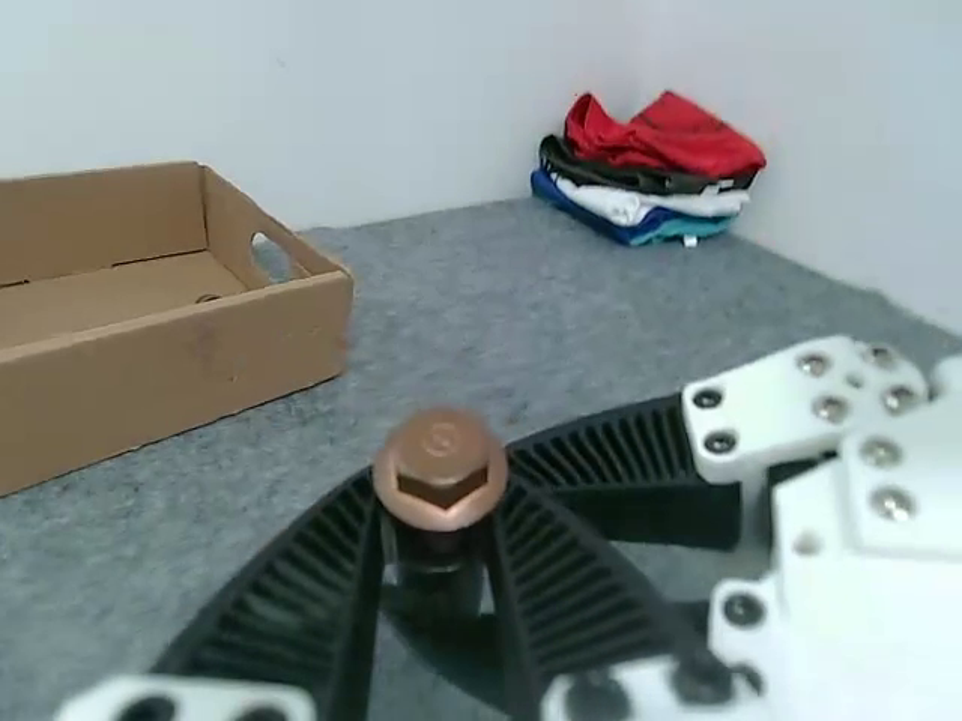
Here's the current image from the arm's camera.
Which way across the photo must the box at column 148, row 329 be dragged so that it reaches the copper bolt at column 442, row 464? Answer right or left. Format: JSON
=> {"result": "right"}
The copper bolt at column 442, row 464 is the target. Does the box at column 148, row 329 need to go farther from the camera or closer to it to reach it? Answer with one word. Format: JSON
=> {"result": "closer"}
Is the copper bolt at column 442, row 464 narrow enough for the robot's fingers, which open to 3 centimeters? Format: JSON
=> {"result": true}
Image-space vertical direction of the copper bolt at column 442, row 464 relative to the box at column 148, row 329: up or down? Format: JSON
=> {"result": "down"}
